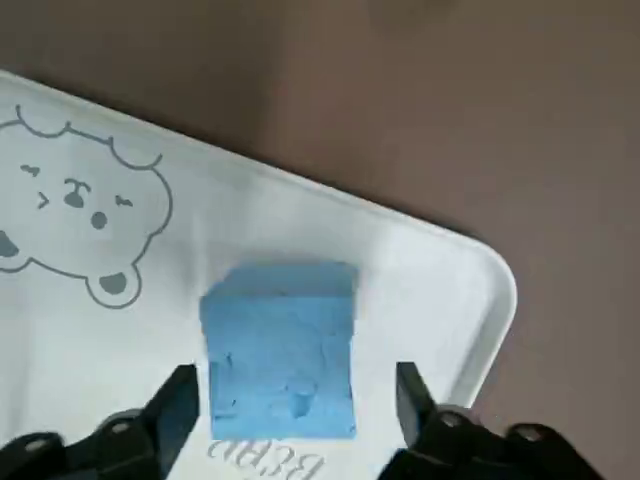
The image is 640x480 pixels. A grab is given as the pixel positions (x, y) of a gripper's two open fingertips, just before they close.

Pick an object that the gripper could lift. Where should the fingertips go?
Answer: [[198, 339], [376, 339]]

